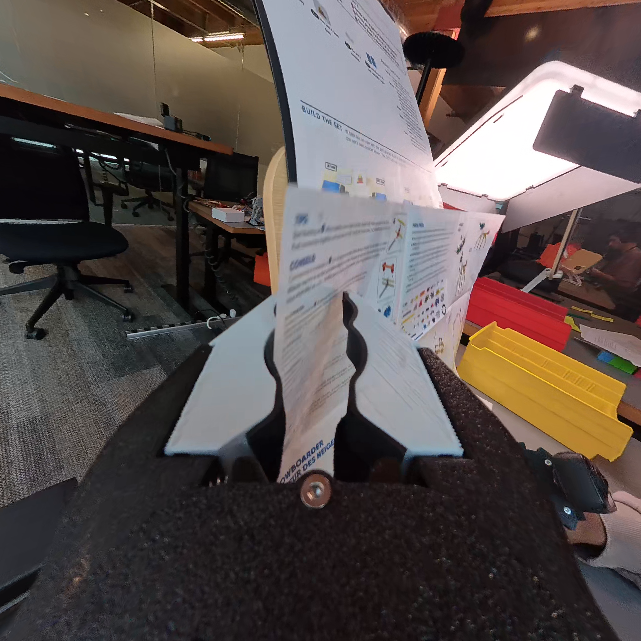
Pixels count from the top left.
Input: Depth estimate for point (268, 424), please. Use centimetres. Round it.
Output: About 7 centimeters
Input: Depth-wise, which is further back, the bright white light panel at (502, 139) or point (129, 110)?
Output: Point (129, 110)
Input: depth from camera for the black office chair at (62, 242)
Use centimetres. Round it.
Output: About 128 centimeters
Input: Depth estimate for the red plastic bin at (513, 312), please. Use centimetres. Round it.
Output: About 72 centimeters
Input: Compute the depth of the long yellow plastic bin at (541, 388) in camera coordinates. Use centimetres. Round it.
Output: About 52 centimeters
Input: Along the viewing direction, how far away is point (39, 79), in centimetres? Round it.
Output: About 213 centimeters
